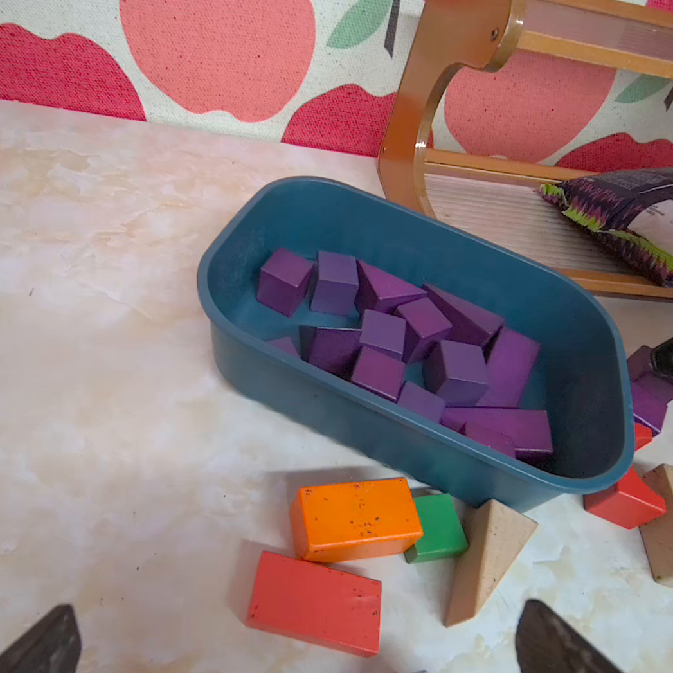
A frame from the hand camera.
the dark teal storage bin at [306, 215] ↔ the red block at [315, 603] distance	237 millimeters
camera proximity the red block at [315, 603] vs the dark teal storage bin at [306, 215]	The red block
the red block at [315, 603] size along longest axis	59 millimeters
